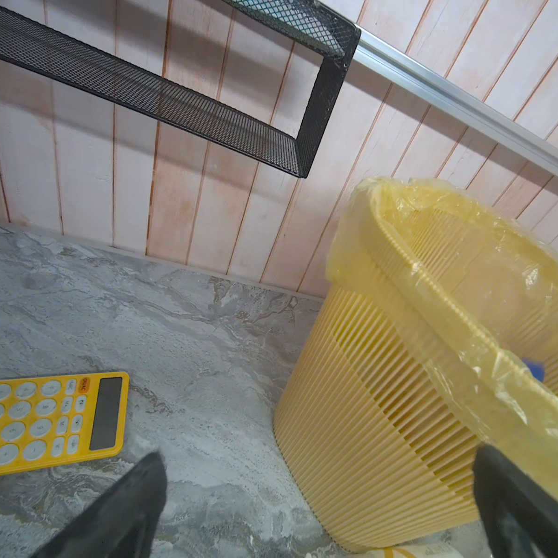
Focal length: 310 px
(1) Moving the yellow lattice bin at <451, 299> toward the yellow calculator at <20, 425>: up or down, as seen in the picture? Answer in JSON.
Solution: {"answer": "down"}
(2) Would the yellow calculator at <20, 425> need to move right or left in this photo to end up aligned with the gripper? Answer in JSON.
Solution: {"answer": "right"}
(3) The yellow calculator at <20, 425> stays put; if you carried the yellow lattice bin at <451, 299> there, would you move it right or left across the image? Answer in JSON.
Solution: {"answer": "left"}
